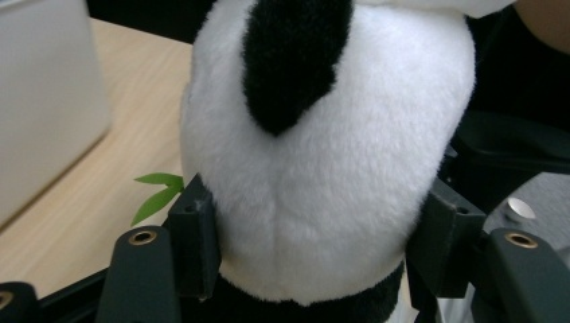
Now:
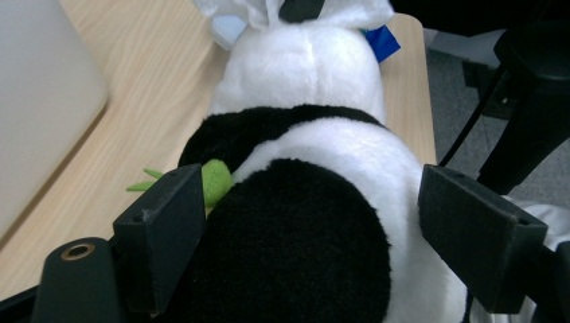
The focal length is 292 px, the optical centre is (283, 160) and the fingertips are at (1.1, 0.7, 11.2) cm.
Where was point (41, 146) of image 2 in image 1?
[42, 158]
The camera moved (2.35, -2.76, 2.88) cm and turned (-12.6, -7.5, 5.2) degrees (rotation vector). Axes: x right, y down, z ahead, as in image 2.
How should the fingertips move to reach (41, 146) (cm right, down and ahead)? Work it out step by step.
Same point in image 1: (42, 158)
Lens distortion: small
Without the rotation = (42, 158) rotated by (12.6, 7.5, -5.2) degrees = (95, 115)
Disparity in x = 95 − 41 = 54 px
Pixels from centre = 95 − 283 = -188 px
Depth = (focal length × move right − pixels from centre × move ahead) ÷ disparity = (292 × 2.35 − (-188) × 2.88) ÷ 54 = (686.2 − (-541.44)) ÷ 54 = 1227.64 ÷ 54 = 22.7 cm
Right of the camera ≈ -19.1 cm
Down from the camera ≈ -1.2 cm
From the fingertips = (right, down, depth) − fingertips = (-19.1, -1.2, 22.7) − (1.1, 0.7, 11.2) = (-20.2, -1.9, 11.5) cm
If I closed now, would that point be between the fingertips? no
